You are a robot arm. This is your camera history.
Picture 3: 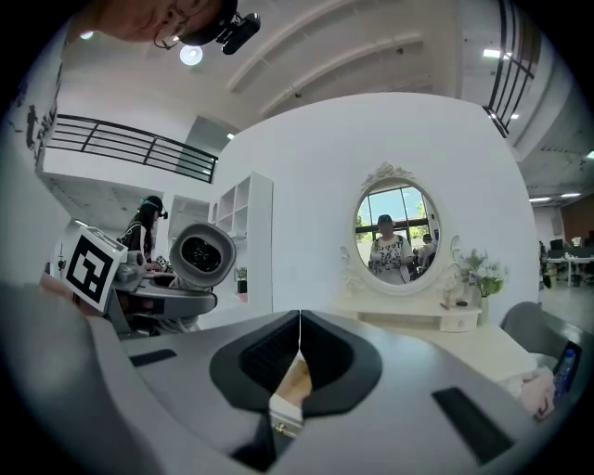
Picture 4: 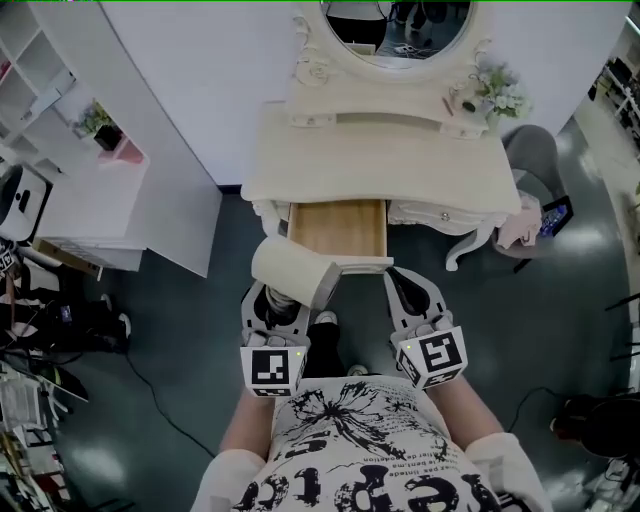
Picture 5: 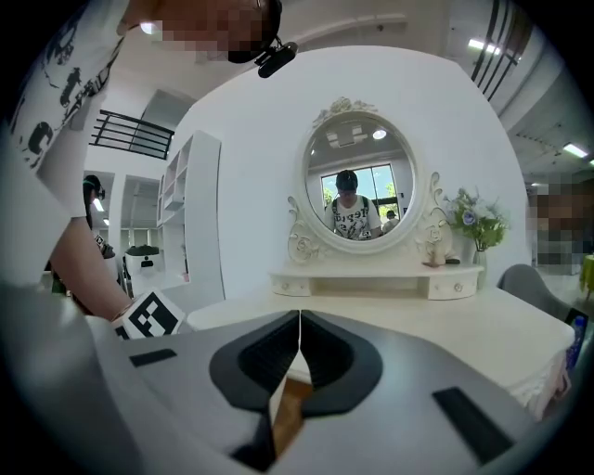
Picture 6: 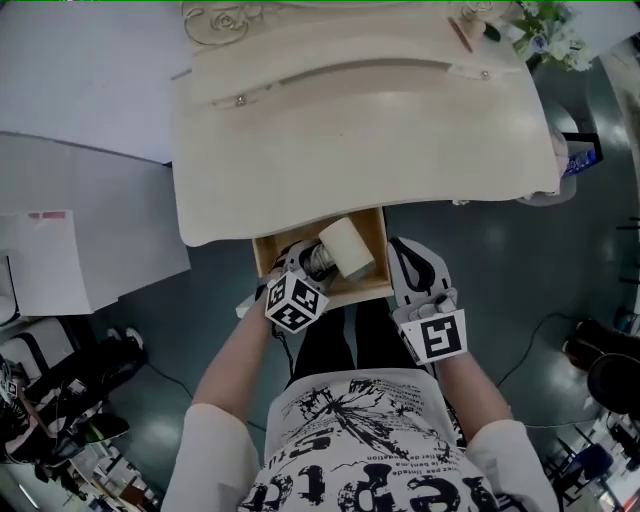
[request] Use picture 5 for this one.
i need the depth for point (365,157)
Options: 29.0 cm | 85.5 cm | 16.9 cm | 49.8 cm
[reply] 49.8 cm
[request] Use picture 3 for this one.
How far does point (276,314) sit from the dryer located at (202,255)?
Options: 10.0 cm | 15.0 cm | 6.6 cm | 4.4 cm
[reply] 10.0 cm
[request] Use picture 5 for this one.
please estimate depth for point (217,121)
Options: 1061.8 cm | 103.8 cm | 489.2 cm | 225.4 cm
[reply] 103.8 cm
